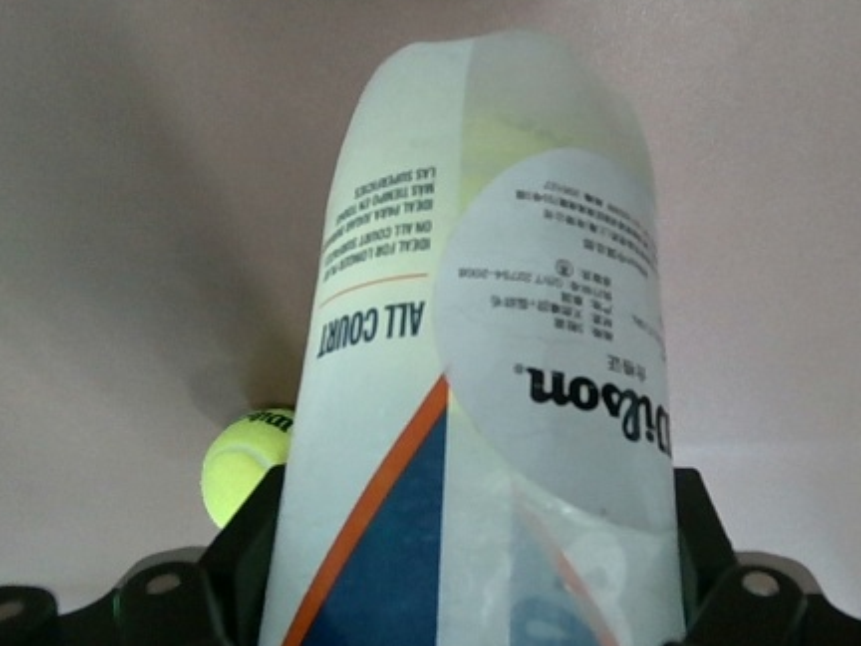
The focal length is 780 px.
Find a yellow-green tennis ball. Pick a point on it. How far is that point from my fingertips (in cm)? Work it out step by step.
Where the fingertips would meet: at (483, 526), depth ≈ 16.4 cm
Yellow-green tennis ball: at (254, 443), depth ≈ 39.1 cm
Ahead = object depth - fingertip depth = 39.1 - 16.4 = 22.7 cm
Right of the fingertips ≈ -13.1 cm
Down from the fingertips ≈ 4.4 cm
Straight-line distance = √(ahead² + right² + down²) = √(22.7² + (-13.1)² + 4.4²) = 26.6 cm
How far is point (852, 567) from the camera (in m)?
0.602
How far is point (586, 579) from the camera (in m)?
0.104
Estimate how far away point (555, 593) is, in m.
0.102
